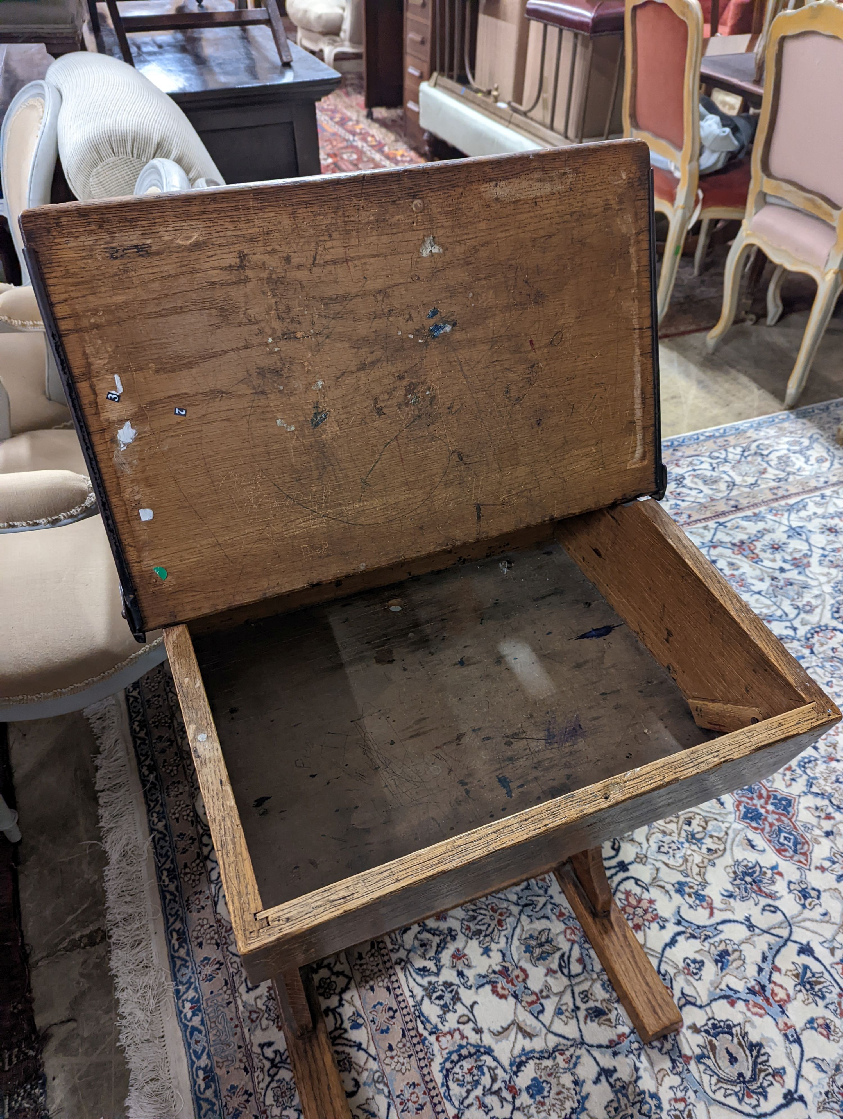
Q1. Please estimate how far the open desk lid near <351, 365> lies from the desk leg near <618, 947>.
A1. roughly 806 millimeters

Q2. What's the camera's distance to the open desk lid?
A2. roughly 887 millimeters

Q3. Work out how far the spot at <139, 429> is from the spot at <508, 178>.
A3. roughly 411 millimeters

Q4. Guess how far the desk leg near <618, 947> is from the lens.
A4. roughly 1203 millimeters

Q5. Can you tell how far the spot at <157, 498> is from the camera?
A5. roughly 853 millimeters

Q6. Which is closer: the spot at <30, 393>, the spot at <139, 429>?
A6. the spot at <139, 429>

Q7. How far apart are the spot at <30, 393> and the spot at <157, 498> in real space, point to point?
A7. roughly 800 millimeters

